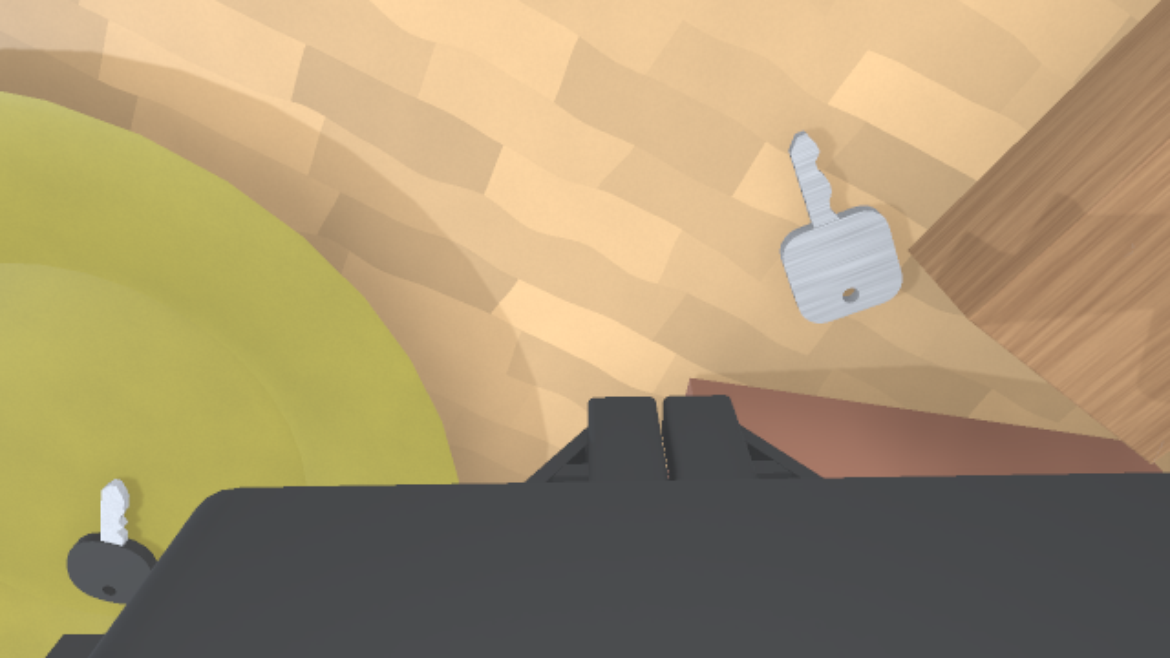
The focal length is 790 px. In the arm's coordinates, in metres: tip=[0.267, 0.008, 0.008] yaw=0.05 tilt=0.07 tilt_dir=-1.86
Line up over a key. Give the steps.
Key: at (836, 249)
Spot straight below the gripper: (641, 256)
Offset right in the image ≈ 0.045 m
Offset up in the image ≈ 0.003 m
Image right, in the arm's axes = (cos(yaw), sin(yaw)) = (cos(0.05), sin(0.05)) = (0.999, 0.050)
Image up, in the arm's axes = (-sin(yaw), cos(yaw)) = (-0.050, 0.999)
Move = offset right · image right + offset up · image up = 0.045 · (0.999, 0.050) + 0.003 · (-0.050, 0.999) = (0.045, 0.005) m
Target = tip + move = (0.267, 0.008) + (0.045, 0.005) = (0.312, 0.013) m
Length of the move = √(0.045² + 0.005²) = 0.045 m
Lined up to begin with (within 0.02 m)? 0.045 ≥ 0.02, so no
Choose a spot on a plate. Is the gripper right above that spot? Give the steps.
Plate: at (169, 359)
Spot straight below the gripper: (641, 256)
Offset right in the image ≈ -0.121 m
Offset up in the image ≈ -0.025 m
Image right, in the arm's axes = (cos(yaw), sin(yaw)) = (cos(0.05), sin(0.05)) = (0.999, 0.050)
Image up, in the arm's axes = (-sin(yaw), cos(yaw)) = (-0.050, 0.999)
Move = offset right · image right + offset up · image up = -0.121 · (0.999, 0.050) + (-0.025) · (-0.050, 0.999) = (-0.120, -0.031) m
Target = tip + move = (0.267, 0.008) + (-0.120, -0.031) = (0.147, -0.023) m
Length of the move = √((-0.120)² + (-0.031)²) = 0.124 m
Lined up (within 0.02 m)? 0.124 ≥ 0.02, so no
